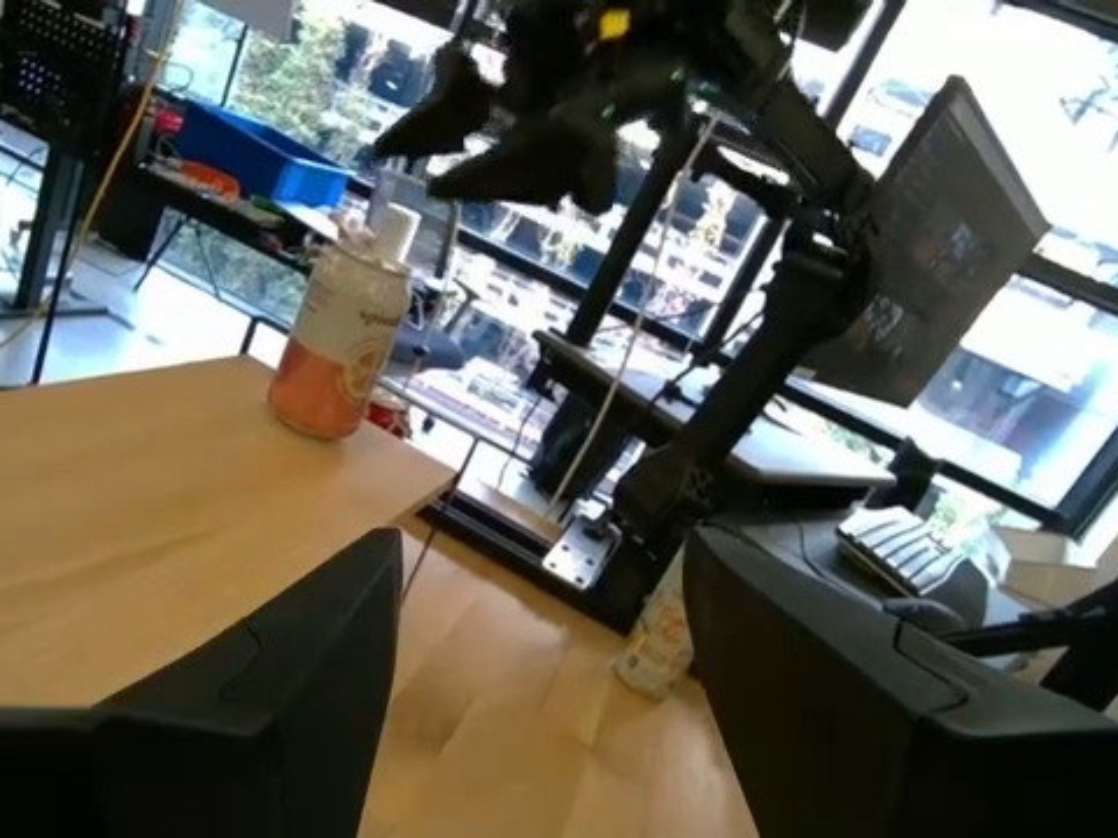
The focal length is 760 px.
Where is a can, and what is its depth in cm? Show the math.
Pixel: (357, 299)
Edge pixels: (307, 434), (371, 259)
Size in pixels = sqrt((371 - 307)^2 + (434 - 259)^2) = 186 px
Actual size ≈ 12.1 cm
Distance = focal length * actual size / size in pixels = 760 * 12.1 / 186 = 49.4 cm
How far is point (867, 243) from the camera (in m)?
0.642
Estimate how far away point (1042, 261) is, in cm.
312.6
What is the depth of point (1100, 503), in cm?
317.4
